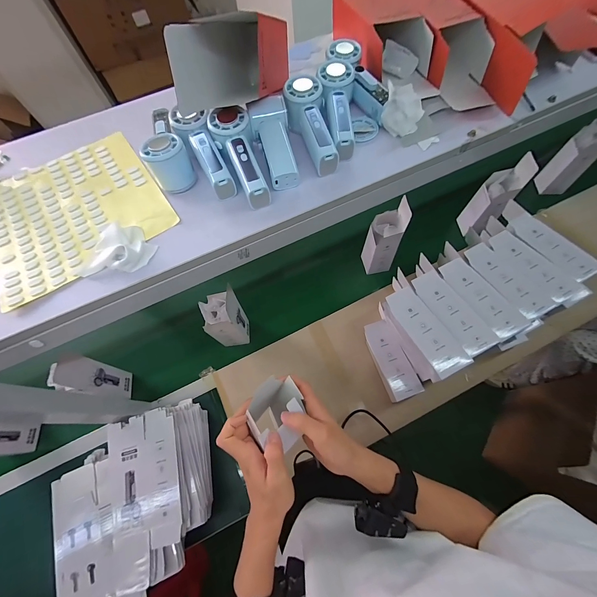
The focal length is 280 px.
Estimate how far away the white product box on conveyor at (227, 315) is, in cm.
70.9
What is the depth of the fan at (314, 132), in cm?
41.9
